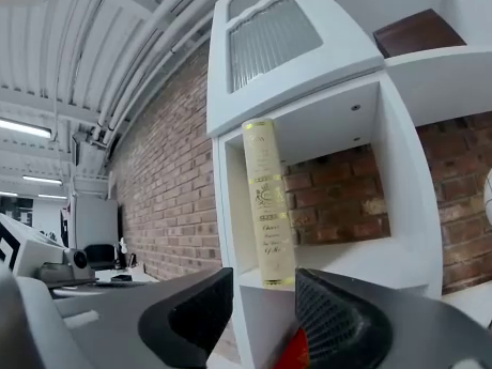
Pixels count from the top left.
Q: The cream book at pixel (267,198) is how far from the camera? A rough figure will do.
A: 20 centimetres
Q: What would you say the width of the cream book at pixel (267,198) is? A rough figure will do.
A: 4 centimetres
